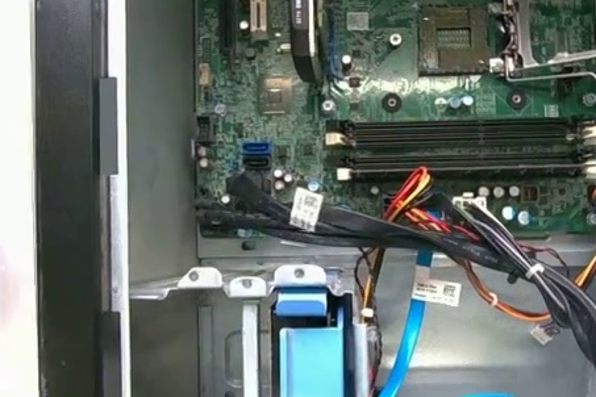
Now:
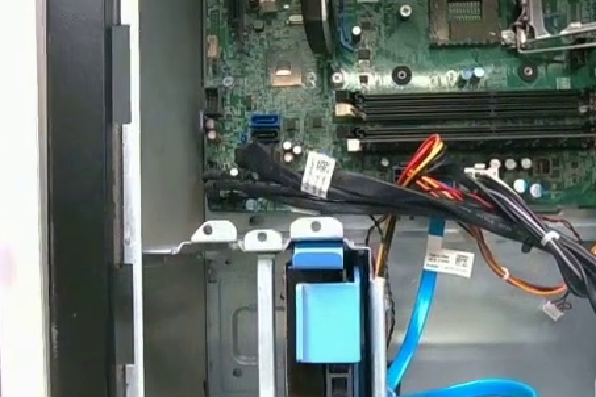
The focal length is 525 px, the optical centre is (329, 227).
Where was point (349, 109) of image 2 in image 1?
[339, 138]
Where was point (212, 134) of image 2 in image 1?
[204, 162]
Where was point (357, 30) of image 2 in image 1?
[347, 59]
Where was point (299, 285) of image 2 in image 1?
[283, 330]
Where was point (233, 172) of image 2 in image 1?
[225, 200]
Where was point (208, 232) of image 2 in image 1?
[194, 278]
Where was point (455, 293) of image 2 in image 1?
[446, 316]
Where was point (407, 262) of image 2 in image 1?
[396, 287]
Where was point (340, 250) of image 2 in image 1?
[323, 296]
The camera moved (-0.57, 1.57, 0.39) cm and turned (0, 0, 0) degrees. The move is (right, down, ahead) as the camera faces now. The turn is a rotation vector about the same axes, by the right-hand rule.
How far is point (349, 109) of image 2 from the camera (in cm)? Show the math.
Same point in image 1: (339, 138)
Lens distortion: small
Without the rotation = (339, 138) rotated by (0, 0, 0) degrees = (339, 138)
Disparity in y = 138 − 109 = 29 px
Pixels from centre = 138 − 227 = -89 px
Depth = (focal length × move down − pixels from centre × move ahead) ÷ disparity = (525 × 1.57 − (-89) × 0.39) ÷ 29 = (824.25 − (-34.71)) ÷ 29 = 858.96 ÷ 29 = 29.6 cm
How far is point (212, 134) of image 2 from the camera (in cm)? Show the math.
Same point in image 1: (204, 162)
Lens distortion: small
Without the rotation = (204, 162) rotated by (0, 0, 0) degrees = (204, 162)
Disparity in y = 162 − 134 = 28 px
Pixels from centre = 162 − 227 = -65 px
Depth = (focal length × move down − pixels from centre × move ahead) ÷ disparity = (525 × 1.57 − (-65) × 0.39) ÷ 28 = (824.25 − (-25.35)) ÷ 28 = 849.6 ÷ 28 = 30.3 cm
